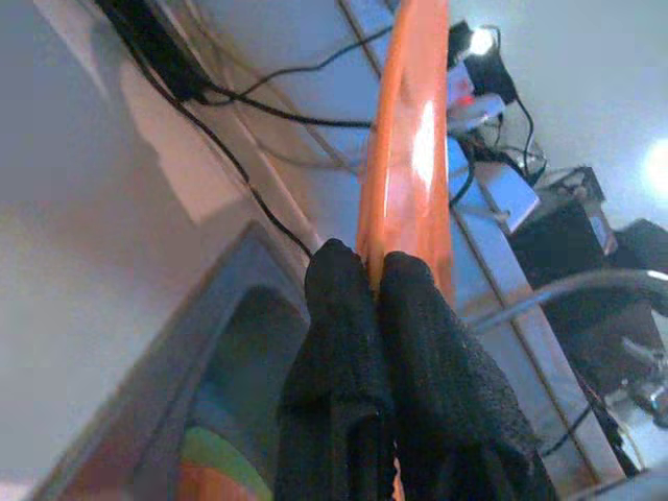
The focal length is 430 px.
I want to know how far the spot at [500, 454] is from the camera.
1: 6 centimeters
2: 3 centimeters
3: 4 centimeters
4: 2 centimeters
1

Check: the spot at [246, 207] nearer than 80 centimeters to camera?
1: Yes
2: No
1

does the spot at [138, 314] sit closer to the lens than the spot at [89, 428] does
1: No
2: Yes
1

